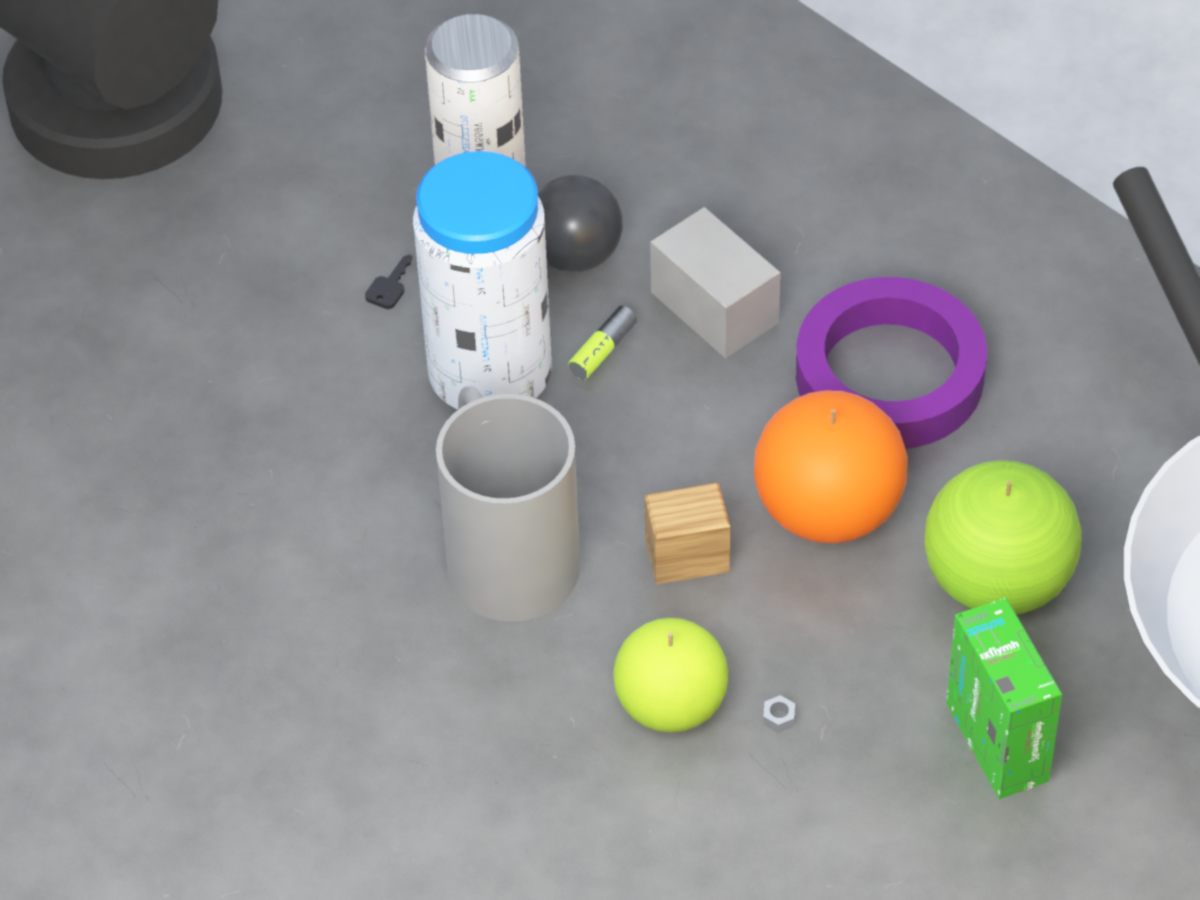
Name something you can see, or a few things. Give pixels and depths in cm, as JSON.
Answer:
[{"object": "key", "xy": [388, 286], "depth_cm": 200.3}]

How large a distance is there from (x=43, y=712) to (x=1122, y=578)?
58.6 cm

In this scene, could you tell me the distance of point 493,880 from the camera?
1.759m

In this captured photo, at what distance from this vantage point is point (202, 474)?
192.5 cm

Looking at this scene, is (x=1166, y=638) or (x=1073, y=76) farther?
(x=1073, y=76)

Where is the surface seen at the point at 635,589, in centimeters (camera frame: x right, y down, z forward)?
(1.9, 7.6, 186.9)

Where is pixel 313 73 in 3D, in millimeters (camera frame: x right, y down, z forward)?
(-177, -232, 2115)

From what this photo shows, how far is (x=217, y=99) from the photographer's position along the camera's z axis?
6.834 feet

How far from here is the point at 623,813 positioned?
70.15 inches

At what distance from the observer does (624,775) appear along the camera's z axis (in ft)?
5.892

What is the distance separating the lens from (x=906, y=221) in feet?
6.659

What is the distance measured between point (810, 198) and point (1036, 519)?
32.2cm

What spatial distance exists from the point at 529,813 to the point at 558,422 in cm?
20.6

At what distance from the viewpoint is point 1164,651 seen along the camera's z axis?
1.808 meters

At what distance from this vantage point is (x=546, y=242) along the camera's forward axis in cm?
197.6

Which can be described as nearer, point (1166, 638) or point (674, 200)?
point (1166, 638)

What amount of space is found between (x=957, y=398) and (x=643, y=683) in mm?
271

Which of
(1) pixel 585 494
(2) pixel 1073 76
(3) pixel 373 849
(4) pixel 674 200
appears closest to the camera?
(3) pixel 373 849
